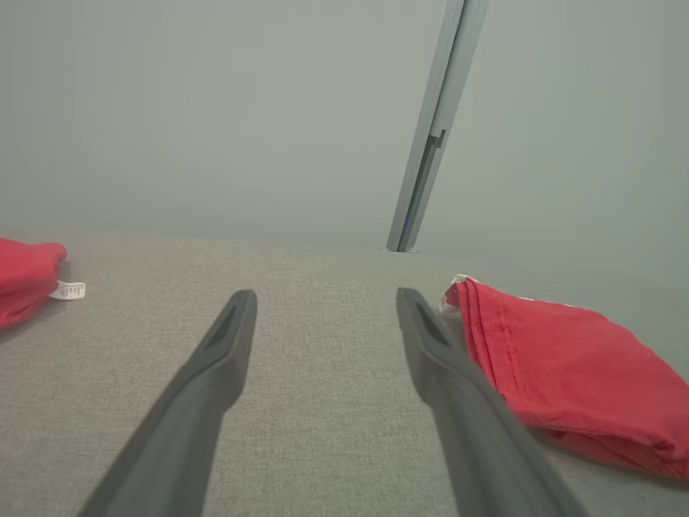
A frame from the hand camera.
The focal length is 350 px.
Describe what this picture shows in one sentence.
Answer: Two gray gripper fingers reach over a plain gray surface with a folded red cloth item on the right and another red cloth item partly in view on the left.
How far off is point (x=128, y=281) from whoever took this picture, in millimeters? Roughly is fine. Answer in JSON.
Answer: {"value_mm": 313}
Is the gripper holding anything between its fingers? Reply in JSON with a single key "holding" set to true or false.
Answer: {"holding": false}
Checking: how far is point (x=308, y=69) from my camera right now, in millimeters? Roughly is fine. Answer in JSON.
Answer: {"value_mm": 605}
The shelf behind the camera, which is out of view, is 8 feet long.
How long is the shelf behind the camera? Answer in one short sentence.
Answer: The shelf is 8 feet long.
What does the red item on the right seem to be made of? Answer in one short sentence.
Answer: It seems to be made of fabric.
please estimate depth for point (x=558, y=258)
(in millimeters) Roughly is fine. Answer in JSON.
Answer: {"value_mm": 893}
